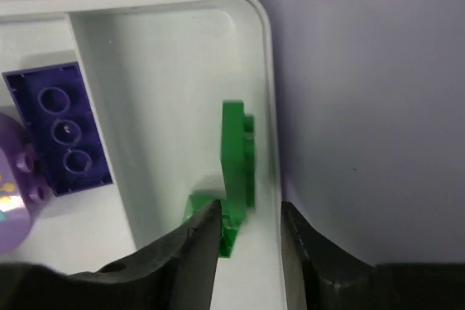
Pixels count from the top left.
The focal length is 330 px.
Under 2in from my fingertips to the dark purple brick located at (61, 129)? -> No.
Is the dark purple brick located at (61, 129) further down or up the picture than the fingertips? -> Up.
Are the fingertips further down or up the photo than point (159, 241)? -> Up.
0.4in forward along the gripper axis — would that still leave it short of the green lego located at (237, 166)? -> Yes.
